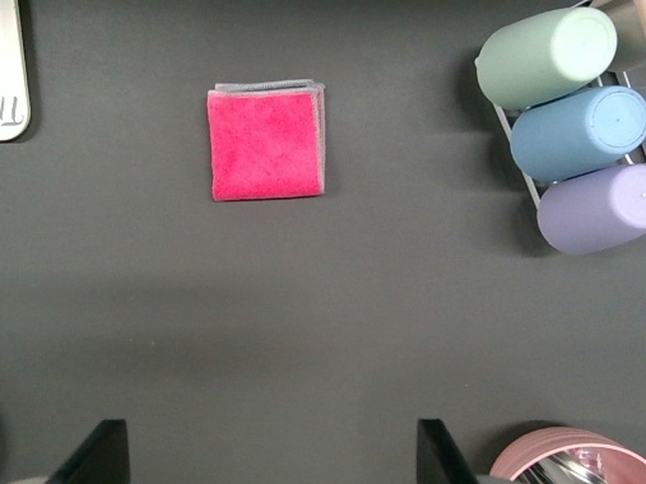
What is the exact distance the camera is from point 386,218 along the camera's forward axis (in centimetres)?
55.9

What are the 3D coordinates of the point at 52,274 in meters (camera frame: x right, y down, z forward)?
(-0.319, 0.038, 0.561)

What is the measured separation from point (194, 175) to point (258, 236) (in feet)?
0.322

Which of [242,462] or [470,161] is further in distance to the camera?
[242,462]

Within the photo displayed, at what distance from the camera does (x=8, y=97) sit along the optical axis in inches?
20.56

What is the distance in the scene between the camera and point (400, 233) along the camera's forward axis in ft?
1.848

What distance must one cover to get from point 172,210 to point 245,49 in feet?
0.629

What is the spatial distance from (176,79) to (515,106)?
0.343 metres

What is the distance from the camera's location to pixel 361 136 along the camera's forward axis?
0.543 m

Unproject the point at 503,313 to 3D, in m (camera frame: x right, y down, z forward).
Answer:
(0.211, 0.085, 0.584)

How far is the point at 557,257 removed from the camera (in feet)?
1.883

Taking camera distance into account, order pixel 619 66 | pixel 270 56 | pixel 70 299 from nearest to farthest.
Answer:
pixel 619 66, pixel 270 56, pixel 70 299

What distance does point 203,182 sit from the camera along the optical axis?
0.547m

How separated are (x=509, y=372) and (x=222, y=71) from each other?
0.478 metres

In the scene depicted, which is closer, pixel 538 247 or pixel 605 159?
pixel 605 159

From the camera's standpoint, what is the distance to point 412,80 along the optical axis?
0.535m

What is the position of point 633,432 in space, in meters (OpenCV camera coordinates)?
(0.382, 0.235, 0.615)

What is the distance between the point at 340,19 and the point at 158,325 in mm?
397

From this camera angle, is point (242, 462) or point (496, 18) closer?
point (496, 18)

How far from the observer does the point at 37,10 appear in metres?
0.511

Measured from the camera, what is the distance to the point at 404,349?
1.930ft

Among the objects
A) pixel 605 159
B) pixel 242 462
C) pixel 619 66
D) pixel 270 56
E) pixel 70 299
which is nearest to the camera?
pixel 605 159

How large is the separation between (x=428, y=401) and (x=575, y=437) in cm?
16.1
